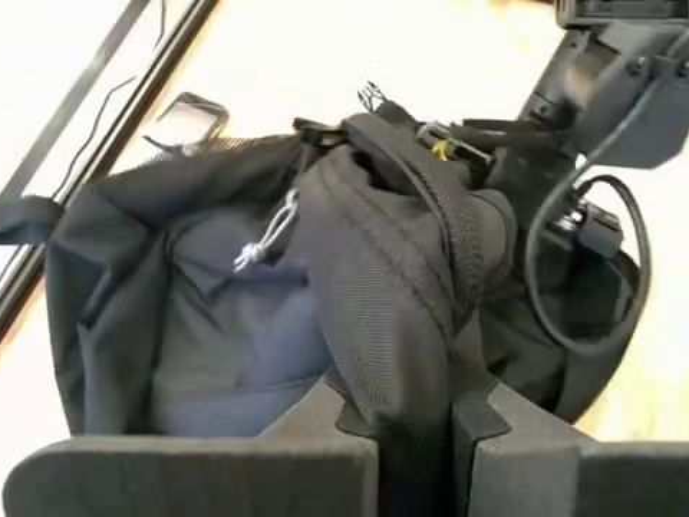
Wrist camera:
[request] Which is closer to the camera if you compare the spot at pixel [315, 76] and the spot at pixel [493, 460]?
[reply] The spot at pixel [493, 460]
[request] Estimate the camera's range to the spot at pixel [233, 22]. Round it. Say it as you would aloud.
[reply] Twenty-four inches
[request] Calculate the distance from the spot at pixel [673, 229] to the spot at pixel [315, 76]. Round it. Say it as you would aloud.
[reply] Seventeen inches
[request] What's the depth of the spot at pixel [493, 82] in this frame? Round it. Say it as you would aloud.
[reply] Twenty-two inches
